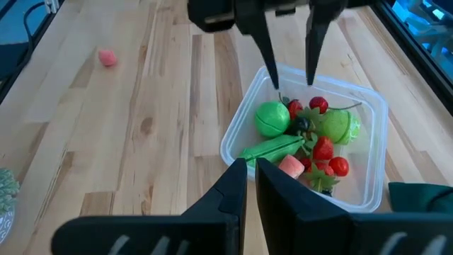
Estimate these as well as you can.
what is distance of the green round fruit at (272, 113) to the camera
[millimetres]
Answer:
345 mm
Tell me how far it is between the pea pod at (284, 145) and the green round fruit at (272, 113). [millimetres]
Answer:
52 mm
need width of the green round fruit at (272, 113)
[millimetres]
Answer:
52 mm
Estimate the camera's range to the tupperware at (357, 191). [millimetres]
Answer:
322 mm
